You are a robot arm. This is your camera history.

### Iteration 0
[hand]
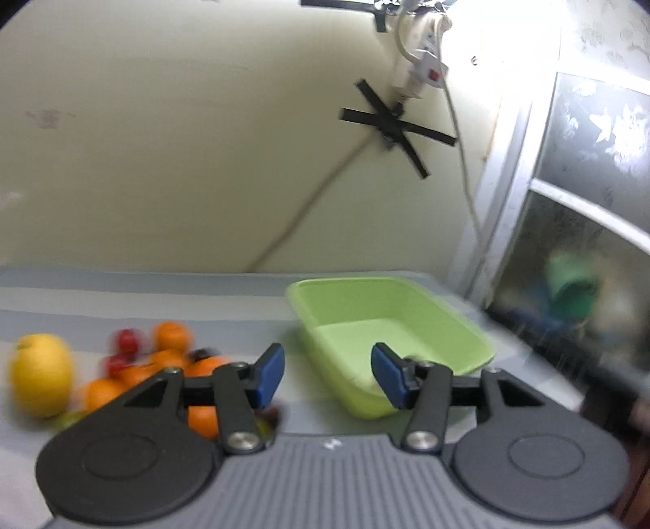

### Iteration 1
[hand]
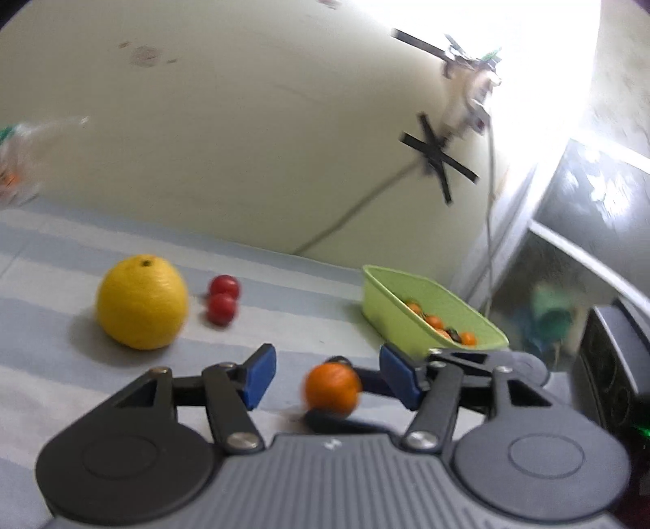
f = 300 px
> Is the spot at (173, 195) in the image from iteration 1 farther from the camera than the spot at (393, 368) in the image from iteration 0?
Yep
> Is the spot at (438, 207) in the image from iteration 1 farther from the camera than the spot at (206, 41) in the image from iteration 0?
Yep
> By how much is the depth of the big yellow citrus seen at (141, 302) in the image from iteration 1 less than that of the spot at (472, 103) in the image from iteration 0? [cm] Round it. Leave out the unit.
32
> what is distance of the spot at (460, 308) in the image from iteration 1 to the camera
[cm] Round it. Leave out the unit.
44
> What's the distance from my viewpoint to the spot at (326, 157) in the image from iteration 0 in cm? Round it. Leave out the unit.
42
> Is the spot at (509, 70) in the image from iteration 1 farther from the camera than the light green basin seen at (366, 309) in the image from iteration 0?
Yep
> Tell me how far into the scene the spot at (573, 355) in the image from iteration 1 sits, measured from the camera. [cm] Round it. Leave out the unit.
52
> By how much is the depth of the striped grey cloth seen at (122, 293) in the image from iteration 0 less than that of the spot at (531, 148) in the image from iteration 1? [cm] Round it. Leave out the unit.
29
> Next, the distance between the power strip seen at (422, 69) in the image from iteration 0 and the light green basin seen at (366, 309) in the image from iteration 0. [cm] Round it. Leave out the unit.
34
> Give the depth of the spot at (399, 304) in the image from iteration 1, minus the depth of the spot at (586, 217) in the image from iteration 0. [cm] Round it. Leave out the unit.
-11
